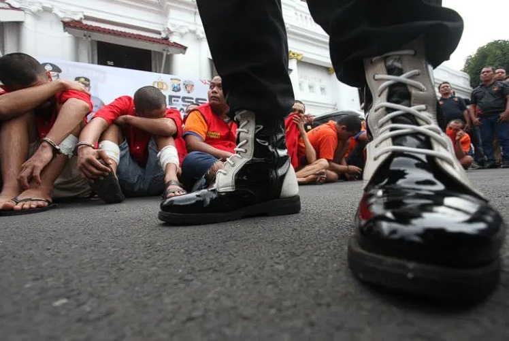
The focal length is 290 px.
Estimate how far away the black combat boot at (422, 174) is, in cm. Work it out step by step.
Endpoints: (420, 38), (399, 291)
Physical span ≈ 20.4 cm
Apparent span = √((420 - 399)² + (291 - 38)²) = 254 px
Distance from the camera = focal length · physical span / apparent span = 290 · 20.4 / 254 = 23.3 cm
